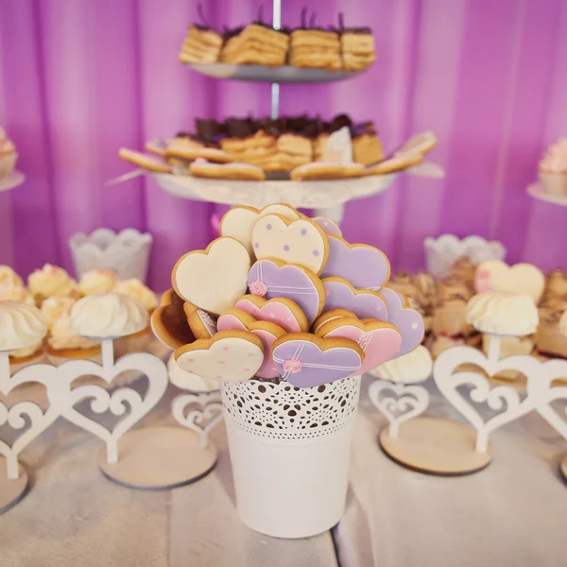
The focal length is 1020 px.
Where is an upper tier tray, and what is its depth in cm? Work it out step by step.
Pixel: (272, 73)
Edges: (185, 63), (361, 73)
Apparent size = sqrt((361 - 185)**2 + (73 - 63)**2) = 176 px
True size ~ 22.2 cm
Depth = focal length * true size / apparent size = 1020 * 22.2 / 176 = 128.7 cm
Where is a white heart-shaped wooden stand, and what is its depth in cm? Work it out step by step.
Pixel: (107, 397)
Edges: (52, 404), (167, 378)
Apparent size = sqrt((167 - 52)**2 + (404 - 378)**2) = 118 px
True size ~ 11.1 cm
Depth = focal length * true size / apparent size = 1020 * 11.1 / 118 = 95.9 cm
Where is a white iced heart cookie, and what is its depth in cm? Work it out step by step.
Pixel: (223, 356)
Edges: (175, 359), (263, 353)
Apparent size = sqrt((263 - 175)**2 + (359 - 353)**2) = 88 px
True size ~ 6.9 cm
Depth = focal length * true size / apparent size = 1020 * 6.9 / 88 = 80.0 cm
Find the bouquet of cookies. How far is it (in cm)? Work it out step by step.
Pixel: (283, 302)
Edges: (163, 299), (421, 317)
Apparent size = sqrt((421 - 163)**2 + (317 - 299)**2) = 259 px
True size ~ 21.0 cm
Depth = focal length * true size / apparent size = 1020 * 21.0 / 259 = 82.7 cm
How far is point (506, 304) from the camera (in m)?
0.95
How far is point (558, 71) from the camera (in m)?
1.45
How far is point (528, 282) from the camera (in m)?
1.11
